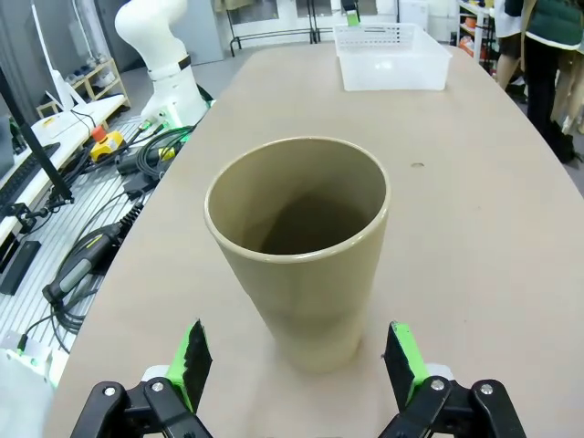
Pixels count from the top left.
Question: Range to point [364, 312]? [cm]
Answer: 19.3 centimetres

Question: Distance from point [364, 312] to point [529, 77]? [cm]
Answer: 190.8 centimetres

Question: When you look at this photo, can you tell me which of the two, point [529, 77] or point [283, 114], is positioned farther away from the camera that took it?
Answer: Point [529, 77]

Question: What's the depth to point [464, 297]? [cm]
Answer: 26.4 centimetres

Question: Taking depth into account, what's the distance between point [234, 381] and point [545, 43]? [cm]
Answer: 185.6 centimetres

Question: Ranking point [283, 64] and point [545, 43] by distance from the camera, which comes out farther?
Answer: Point [545, 43]

